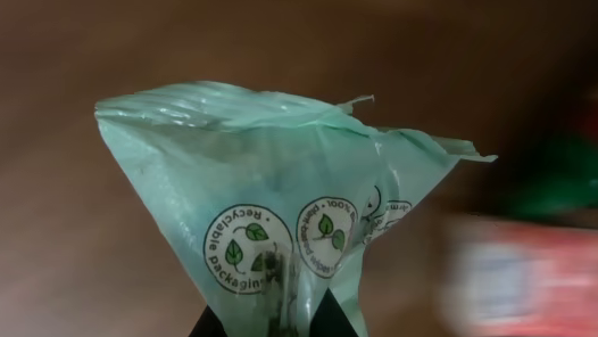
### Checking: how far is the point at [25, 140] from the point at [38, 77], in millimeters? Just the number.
31

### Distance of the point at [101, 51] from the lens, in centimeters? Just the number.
17.6

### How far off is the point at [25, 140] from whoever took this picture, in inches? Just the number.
6.6

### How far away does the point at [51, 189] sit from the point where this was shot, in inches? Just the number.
6.7

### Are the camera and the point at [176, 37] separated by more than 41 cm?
nope

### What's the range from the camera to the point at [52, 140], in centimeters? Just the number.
17.0

